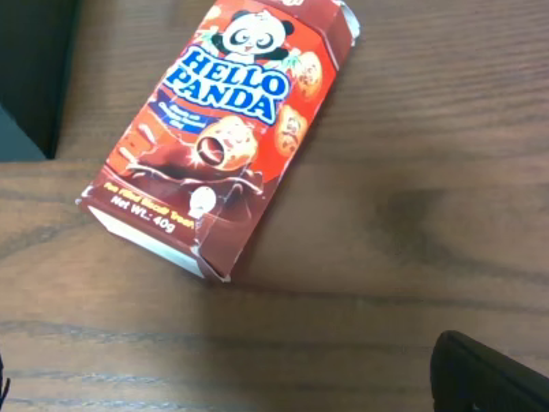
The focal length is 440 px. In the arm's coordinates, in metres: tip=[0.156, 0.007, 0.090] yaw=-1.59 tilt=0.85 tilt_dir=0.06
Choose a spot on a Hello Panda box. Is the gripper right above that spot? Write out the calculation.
Hello Panda box: pixel (178, 194)
Where the gripper would land: (230, 384)
Gap right in the image ≈ -0.018 m
Gap up in the image ≈ 0.070 m
Image right, in the arm's axes = (cos(yaw), sin(yaw)) = (cos(-1.59), sin(-1.59)) = (-0.019, -1.000)
Image up, in the arm's axes = (-sin(yaw), cos(yaw)) = (1.000, -0.019)
Move = gap right · image right + gap up · image up = -0.018 · (-0.019, -1.000) + 0.070 · (1.000, -0.019) = (0.070, 0.017) m
New position = tip + move = (0.156, 0.007) + (0.070, 0.017) = (0.226, 0.024) m
Distance to move = √(0.070² + 0.017²) = 0.072 m
Lined up (within 0.02 m)? 0.072 ≥ 0.02, so no
